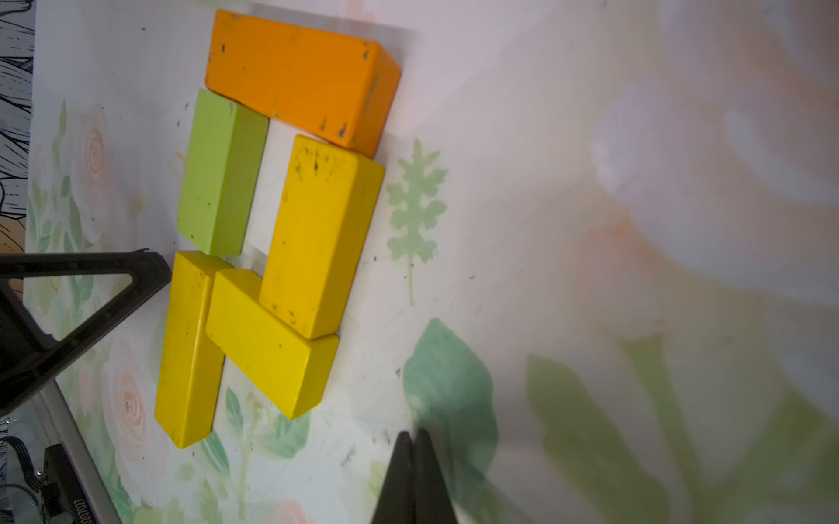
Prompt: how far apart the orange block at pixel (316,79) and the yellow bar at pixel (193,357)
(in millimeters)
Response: The estimated distance from the yellow bar at pixel (193,357) to the orange block at pixel (316,79) is 129 millimeters.

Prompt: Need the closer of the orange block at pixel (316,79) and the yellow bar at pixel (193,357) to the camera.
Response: Measured from the camera, the closer of the orange block at pixel (316,79) and the yellow bar at pixel (193,357) is the orange block.

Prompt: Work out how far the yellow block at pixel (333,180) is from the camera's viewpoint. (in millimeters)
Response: From the lens, the yellow block at pixel (333,180) is about 92 millimeters away.

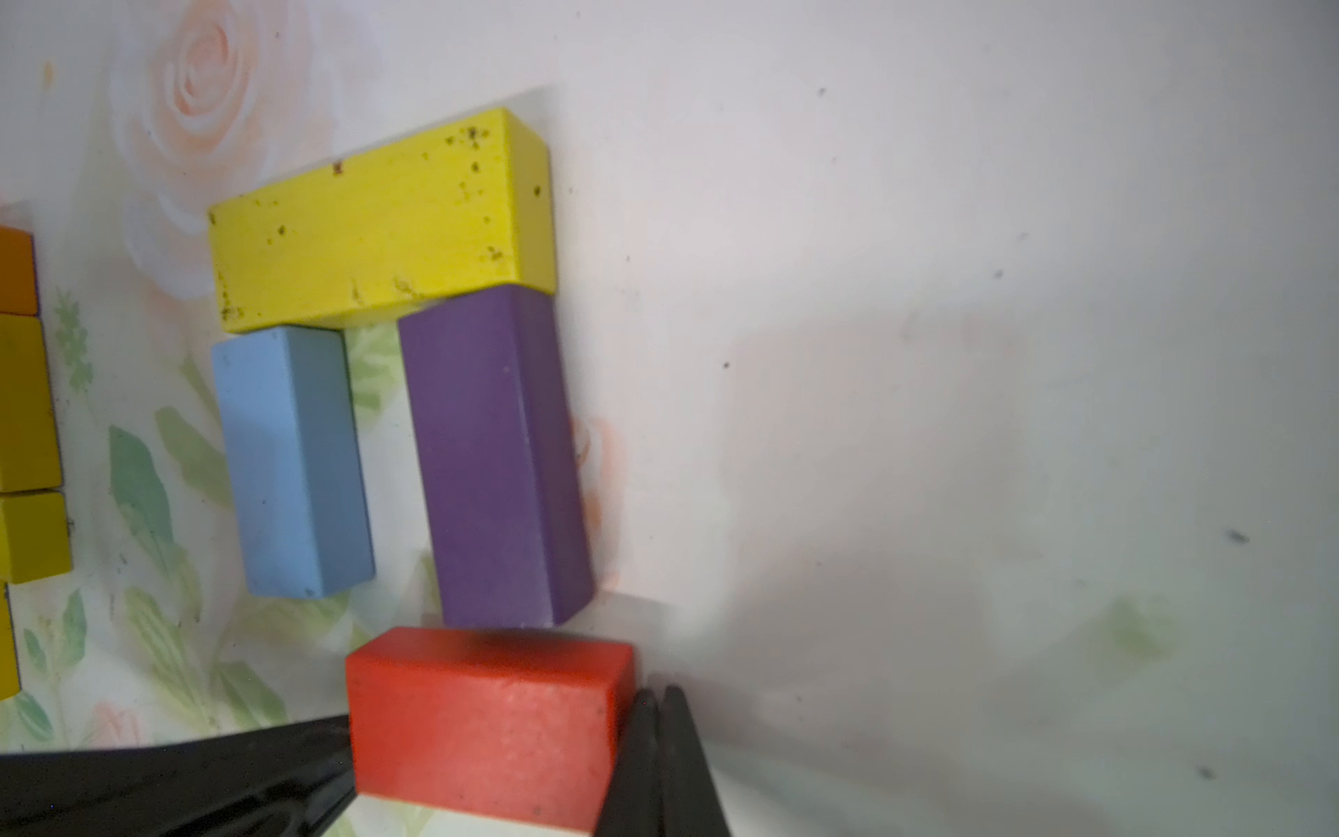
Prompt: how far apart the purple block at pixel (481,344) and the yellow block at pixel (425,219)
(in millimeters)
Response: The estimated distance from the yellow block at pixel (425,219) to the purple block at pixel (481,344) is 26 millimeters.

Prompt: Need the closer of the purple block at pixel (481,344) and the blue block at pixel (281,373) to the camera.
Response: Measured from the camera, the closer of the purple block at pixel (481,344) and the blue block at pixel (281,373) is the purple block.

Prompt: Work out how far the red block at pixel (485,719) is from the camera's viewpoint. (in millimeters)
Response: From the lens, the red block at pixel (485,719) is about 93 millimeters away.

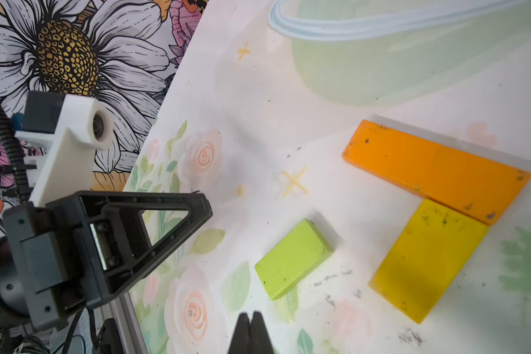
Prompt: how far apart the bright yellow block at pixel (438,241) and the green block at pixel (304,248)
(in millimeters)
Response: The estimated distance from the green block at pixel (304,248) to the bright yellow block at pixel (438,241) is 79 millimeters.

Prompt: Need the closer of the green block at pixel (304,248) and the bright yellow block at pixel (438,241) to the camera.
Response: Measured from the camera, the closer of the green block at pixel (304,248) and the bright yellow block at pixel (438,241) is the bright yellow block.

